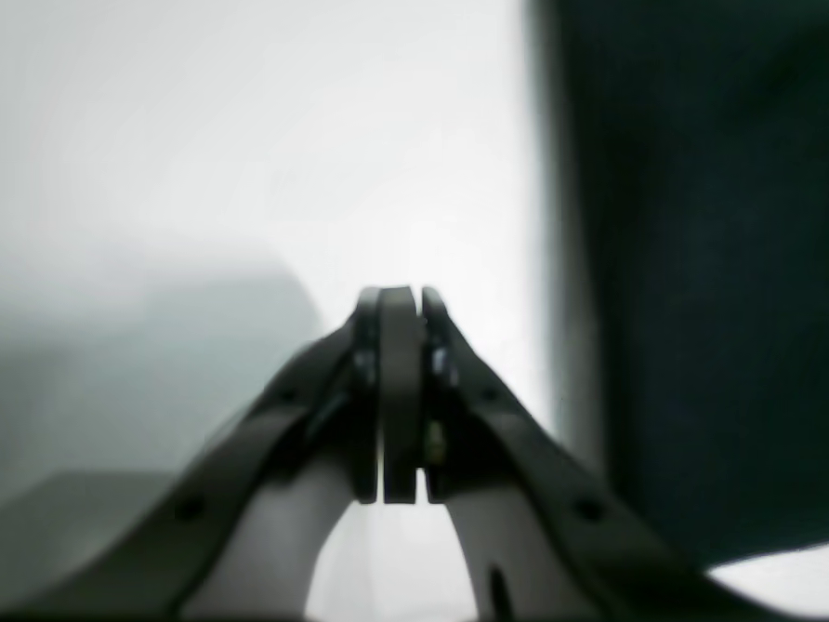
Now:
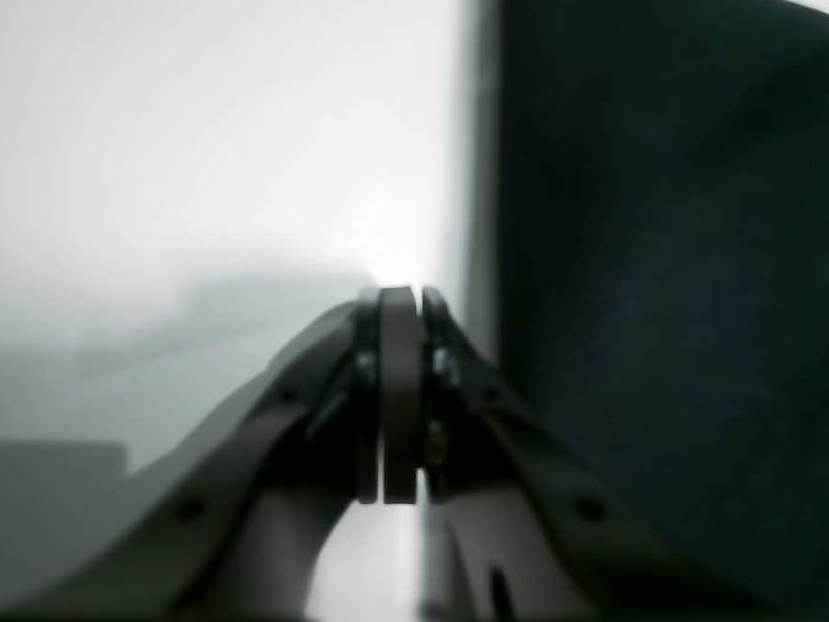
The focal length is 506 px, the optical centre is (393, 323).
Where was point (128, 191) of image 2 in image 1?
[318, 179]
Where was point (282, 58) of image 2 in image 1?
[423, 76]
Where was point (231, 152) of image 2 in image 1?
[388, 147]
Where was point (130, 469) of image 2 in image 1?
hidden
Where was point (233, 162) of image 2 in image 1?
[390, 154]
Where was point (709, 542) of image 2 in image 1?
[788, 461]
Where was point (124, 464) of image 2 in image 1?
hidden
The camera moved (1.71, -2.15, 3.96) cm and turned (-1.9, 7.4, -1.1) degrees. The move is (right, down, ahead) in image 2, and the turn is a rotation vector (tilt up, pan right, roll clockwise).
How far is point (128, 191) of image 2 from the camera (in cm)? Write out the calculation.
In image 1: (318, 179)
Lens distortion: small
With the camera's turn undone = (318, 179) rotated by (1.9, -7.4, 1.1) degrees = (251, 154)
Parallax in x = 251 − 128 = 123 px
Pixels from centre = 251 − 393 = -142 px
Depth = (focal length × move right − pixels from centre × move ahead) ÷ parallax = (506 × 1.71 − (-142) × 3.96) ÷ 123 = (865.26 − (-562.32)) ÷ 123 = 1427.58 ÷ 123 = 11.6 cm
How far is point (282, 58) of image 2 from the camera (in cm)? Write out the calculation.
In image 1: (423, 76)
Lens distortion: small
With the camera's turn undone = (423, 76) rotated by (1.9, -7.4, 1.1) degrees = (362, 55)
Parallax in x = 362 − 282 = 80 px
Pixels from centre = 362 − 393 = -31 px
Depth = (focal length × move right − pixels from centre × move ahead) ÷ parallax = (506 × 1.71 − (-31) × 3.96) ÷ 80 = (865.26 − (-122.76)) ÷ 80 = 988.02 ÷ 80 = 12.4 cm
